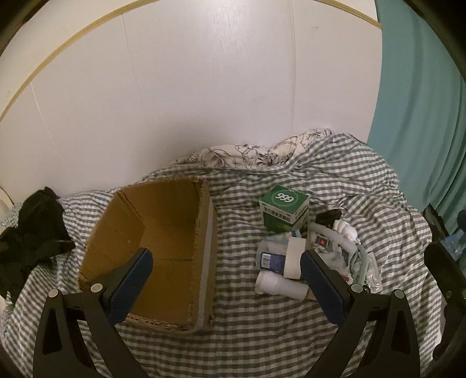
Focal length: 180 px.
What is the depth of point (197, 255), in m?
0.246
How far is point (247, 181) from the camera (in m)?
0.510
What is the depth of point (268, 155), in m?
0.476
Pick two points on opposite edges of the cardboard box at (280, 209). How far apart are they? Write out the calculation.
True span ≈ 11.6 cm
Opposite edges: (259, 206), (307, 213)
Span in pixels = √((307 − 259)² + (213 − 206)²) = 49 px
